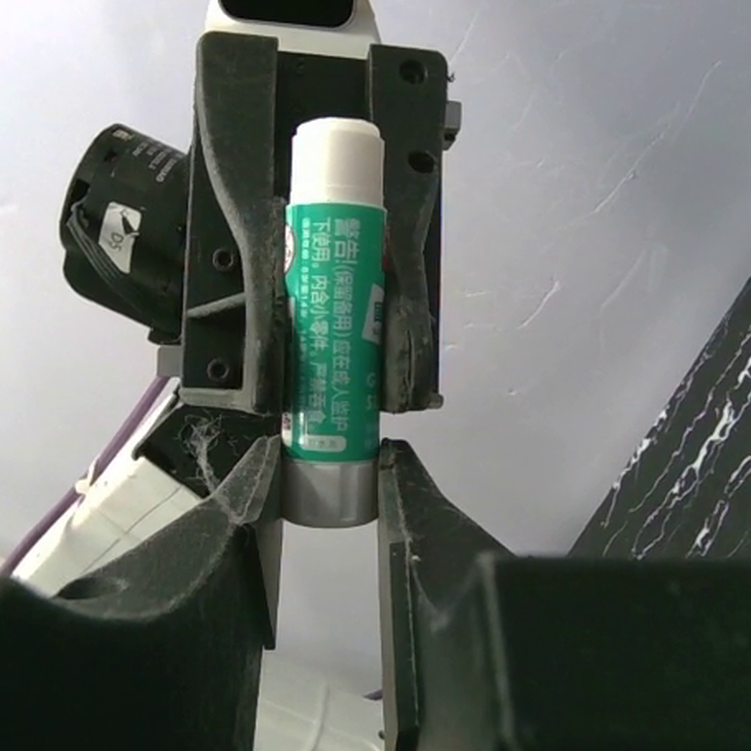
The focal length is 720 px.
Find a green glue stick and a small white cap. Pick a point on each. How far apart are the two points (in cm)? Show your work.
Green glue stick: at (332, 266), depth: about 13.1 cm
Small white cap: at (337, 146), depth: about 13.1 cm
Difference across the image: about 2.2 cm
Depth difference = 13.1 - 13.1 = 0.0 cm
Distance = sqrt(difference across the image^2 + depth difference^2) = sqrt(2.2^2 + 0.0^2) = 2.2 cm
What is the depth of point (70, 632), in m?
0.044
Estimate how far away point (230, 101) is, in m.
0.184
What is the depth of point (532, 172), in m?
0.663
